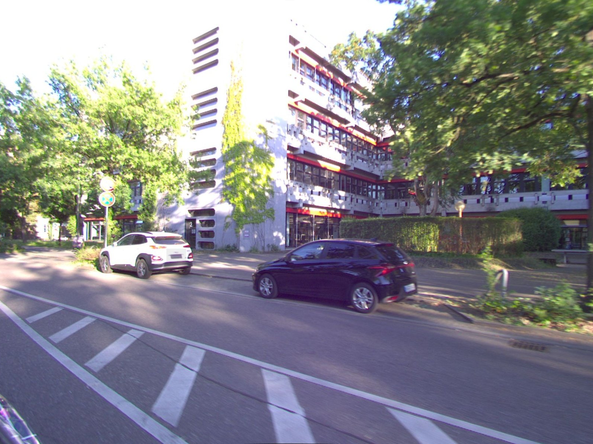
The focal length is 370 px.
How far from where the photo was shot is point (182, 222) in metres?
27.5

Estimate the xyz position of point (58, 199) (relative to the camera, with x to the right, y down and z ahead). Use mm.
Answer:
(-20294, -1853, 31200)

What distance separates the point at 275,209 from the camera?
26.8 meters

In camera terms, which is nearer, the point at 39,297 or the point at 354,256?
the point at 354,256

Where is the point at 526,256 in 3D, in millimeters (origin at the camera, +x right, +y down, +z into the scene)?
(10567, 1563, 17171)

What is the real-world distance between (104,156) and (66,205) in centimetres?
1881

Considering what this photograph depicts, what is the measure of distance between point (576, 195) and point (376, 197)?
18.4 meters

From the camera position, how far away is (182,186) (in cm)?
1601

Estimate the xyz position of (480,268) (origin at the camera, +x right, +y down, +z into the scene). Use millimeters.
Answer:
(7593, 1851, 15404)

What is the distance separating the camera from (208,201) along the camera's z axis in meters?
25.8

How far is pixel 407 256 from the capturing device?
771 centimetres

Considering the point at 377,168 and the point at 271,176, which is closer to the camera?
the point at 271,176

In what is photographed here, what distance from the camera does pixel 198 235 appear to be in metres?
26.5

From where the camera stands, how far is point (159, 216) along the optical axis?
1158 inches

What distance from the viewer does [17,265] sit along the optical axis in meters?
16.7

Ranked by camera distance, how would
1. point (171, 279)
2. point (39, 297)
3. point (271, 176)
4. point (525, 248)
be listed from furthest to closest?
point (271, 176), point (525, 248), point (171, 279), point (39, 297)

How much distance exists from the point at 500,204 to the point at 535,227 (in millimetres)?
9568

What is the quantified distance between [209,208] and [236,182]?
3200 mm

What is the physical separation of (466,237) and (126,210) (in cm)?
2490

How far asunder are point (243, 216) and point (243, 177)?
2489 mm

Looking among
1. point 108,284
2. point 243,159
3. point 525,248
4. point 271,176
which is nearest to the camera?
point 108,284

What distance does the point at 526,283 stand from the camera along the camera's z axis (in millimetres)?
11462

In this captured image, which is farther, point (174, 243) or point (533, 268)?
point (533, 268)
